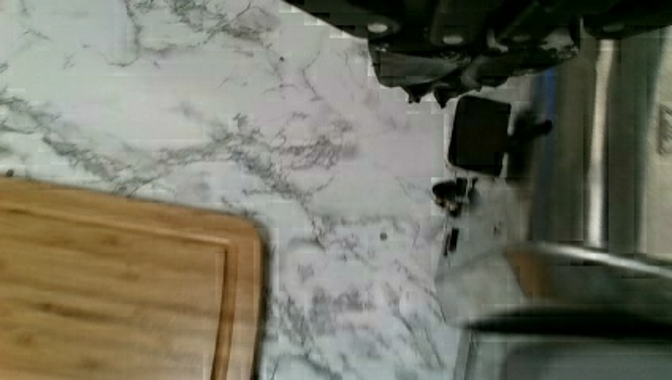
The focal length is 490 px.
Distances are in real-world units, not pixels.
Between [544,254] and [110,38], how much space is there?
0.393 m

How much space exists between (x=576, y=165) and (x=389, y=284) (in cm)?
18.9

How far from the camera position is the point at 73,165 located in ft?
1.265

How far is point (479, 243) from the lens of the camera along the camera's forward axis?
25.3cm

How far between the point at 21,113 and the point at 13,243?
116mm

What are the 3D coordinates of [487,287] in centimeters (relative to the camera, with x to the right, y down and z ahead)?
(7.1, 5.0, 24.1)

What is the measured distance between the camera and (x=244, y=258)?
0.346 meters

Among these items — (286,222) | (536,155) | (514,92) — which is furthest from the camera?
(286,222)

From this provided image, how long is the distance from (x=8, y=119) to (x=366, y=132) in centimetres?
29.1

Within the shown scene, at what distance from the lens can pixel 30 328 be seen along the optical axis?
1.075ft

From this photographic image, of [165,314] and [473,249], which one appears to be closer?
[473,249]

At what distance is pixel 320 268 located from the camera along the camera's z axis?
364 millimetres

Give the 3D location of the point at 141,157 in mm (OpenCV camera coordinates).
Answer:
(-160, -22, 390)

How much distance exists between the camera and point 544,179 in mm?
211

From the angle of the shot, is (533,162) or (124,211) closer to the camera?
(533,162)

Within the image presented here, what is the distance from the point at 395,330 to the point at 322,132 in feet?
0.540

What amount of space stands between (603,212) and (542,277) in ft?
0.115

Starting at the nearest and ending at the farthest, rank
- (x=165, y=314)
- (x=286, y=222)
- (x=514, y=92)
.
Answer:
(x=514, y=92) → (x=165, y=314) → (x=286, y=222)

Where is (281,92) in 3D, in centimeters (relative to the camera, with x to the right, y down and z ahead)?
(-5.2, -7.8, 41.0)

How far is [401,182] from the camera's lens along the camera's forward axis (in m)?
0.387

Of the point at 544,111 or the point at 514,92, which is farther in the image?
the point at 514,92

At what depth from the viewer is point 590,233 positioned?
192 mm

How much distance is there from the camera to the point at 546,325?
0.221 m
